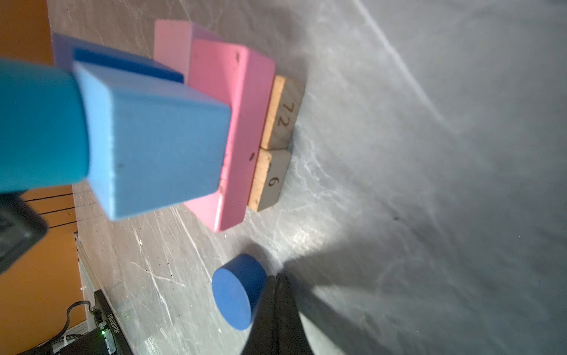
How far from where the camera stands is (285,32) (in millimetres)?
80

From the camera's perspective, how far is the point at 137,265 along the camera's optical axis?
23.5 centimetres

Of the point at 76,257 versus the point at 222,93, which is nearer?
the point at 222,93

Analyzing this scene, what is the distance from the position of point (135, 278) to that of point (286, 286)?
0.823 ft

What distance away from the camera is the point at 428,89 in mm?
56

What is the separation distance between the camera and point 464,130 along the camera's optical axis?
5.2cm

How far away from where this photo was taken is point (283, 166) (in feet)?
0.277

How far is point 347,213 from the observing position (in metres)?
0.074

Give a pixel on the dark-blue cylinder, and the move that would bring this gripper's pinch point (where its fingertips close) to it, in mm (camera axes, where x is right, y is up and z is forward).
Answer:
(236,289), offset (-19, -2, 2)

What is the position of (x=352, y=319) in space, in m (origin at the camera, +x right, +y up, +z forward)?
(0.030, -0.054, 0.078)

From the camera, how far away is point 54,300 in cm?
53.5

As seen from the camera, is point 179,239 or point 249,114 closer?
point 249,114

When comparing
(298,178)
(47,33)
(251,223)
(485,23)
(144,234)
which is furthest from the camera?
(47,33)

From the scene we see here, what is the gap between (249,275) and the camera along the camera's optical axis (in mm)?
99

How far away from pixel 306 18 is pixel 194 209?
0.082 meters

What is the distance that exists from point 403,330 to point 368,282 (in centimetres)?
1.7

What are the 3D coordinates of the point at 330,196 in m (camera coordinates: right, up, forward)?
(0.021, -0.009, 0.077)

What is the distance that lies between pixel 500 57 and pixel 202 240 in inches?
6.15
